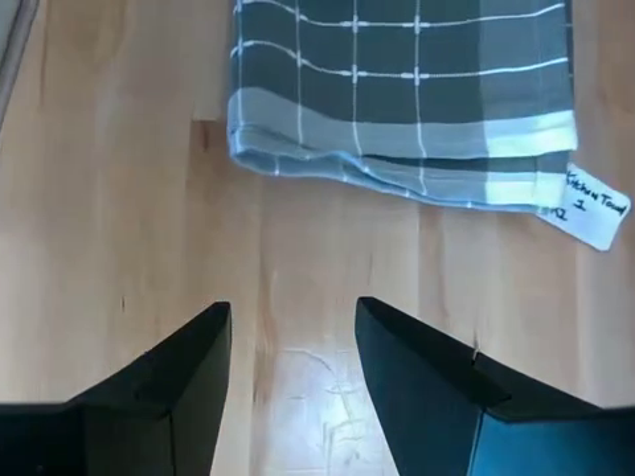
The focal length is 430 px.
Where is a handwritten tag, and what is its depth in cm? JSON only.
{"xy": [593, 208], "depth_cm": 23.8}
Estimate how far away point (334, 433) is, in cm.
22.6
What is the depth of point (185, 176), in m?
0.241
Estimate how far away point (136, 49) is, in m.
0.250
